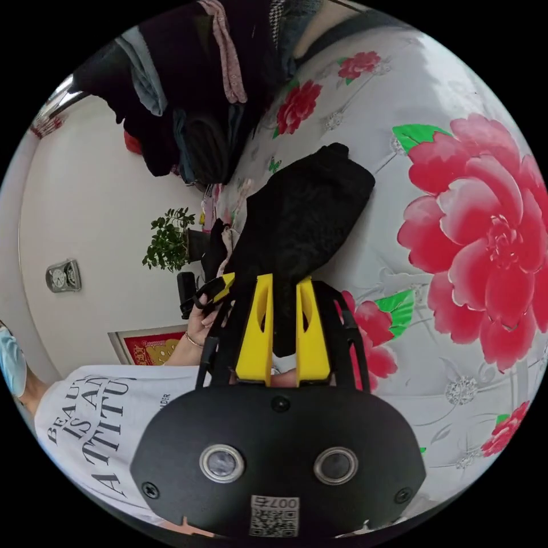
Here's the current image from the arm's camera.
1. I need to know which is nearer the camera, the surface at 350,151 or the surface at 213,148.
the surface at 350,151
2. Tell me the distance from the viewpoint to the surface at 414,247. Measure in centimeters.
roughly 10.0 centimeters
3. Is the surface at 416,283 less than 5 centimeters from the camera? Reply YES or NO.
NO
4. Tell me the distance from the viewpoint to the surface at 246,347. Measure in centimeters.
roughly 6.9 centimeters
